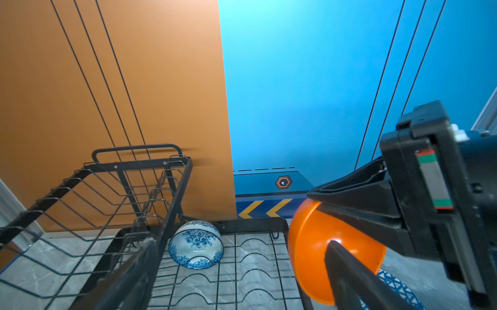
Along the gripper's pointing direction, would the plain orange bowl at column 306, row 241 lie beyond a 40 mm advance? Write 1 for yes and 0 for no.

1

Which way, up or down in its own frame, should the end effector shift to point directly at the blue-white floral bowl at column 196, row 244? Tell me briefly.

You'd move down.

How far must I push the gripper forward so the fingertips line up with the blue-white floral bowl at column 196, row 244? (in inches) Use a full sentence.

The forward distance from the fingertips along the approach axis to the blue-white floral bowl at column 196, row 244 is 8.7 in.

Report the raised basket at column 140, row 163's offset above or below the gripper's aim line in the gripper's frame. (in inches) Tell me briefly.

Move the gripper 3.2 in down.

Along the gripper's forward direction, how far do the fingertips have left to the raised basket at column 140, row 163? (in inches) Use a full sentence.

Only counting the approach direction, the raised basket at column 140, row 163 is forward of the fingertip plane by 9.2 in.

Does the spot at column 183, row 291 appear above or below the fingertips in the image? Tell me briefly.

In the image, the spot at column 183, row 291 is below the fingertips.

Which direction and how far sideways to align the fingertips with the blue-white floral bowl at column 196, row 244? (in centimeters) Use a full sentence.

The left-right offset of the blue-white floral bowl at column 196, row 244 with respect to the end effector is 10.7 cm left.

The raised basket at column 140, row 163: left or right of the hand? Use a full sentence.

For alignment with the raised basket at column 140, row 163, the direction of travel is left.

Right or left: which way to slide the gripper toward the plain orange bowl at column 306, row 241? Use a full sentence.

The side of the gripper that the plain orange bowl at column 306, row 241 is on is the right.

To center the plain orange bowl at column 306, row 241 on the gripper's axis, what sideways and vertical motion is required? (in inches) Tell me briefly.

Move 2.9 in right and 3.2 in down.

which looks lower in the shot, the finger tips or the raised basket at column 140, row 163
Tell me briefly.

The finger tips are lower in the shot.

